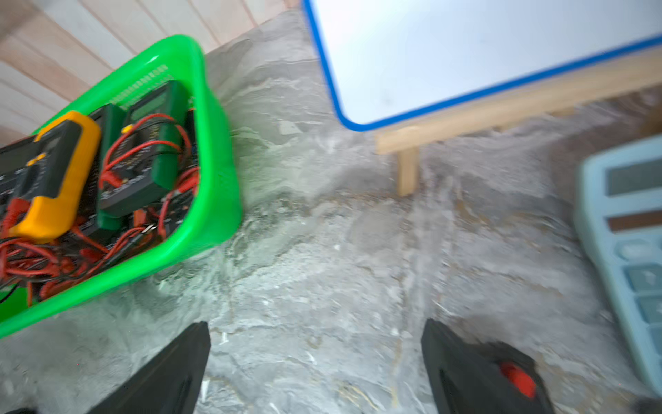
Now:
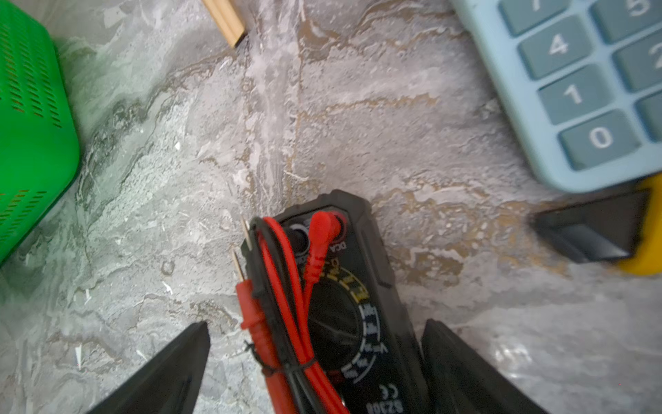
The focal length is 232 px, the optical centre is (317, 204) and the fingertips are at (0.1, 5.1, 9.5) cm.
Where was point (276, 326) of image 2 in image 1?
out of view
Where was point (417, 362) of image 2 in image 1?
out of view
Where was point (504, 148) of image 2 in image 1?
[616, 349]
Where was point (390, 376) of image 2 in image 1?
out of view
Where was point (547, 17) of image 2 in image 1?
[656, 289]
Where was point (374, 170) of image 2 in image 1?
[512, 328]
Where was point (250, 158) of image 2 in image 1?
[404, 281]
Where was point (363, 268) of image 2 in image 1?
out of view
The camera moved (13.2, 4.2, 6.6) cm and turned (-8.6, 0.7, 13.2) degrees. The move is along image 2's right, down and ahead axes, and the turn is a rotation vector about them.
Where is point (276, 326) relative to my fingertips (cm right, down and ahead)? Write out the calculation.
Match in image 1: out of view, so can't triangulate
Depth ≈ 8.6 cm
Right of the camera ≈ -1.5 cm
Down from the camera ≈ 4.2 cm
Offset = (right, down, depth) − fingertips = (-1.5, 4.2, 8.6) − (0.1, 5.1, 9.5) = (-1.6, -0.9, -0.9) cm
Would the fingertips close on that exact spot? maybe
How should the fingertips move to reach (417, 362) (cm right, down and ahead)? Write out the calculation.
Match in image 1: out of view, so can't triangulate
Depth ≈ 8.7 cm
Right of the camera ≈ 3.8 cm
Down from the camera ≈ 5.5 cm
Offset = (right, down, depth) − fingertips = (3.8, 5.5, 8.7) − (0.1, 5.1, 9.5) = (3.7, 0.4, -0.8) cm
Would the fingertips close on that exact spot? maybe
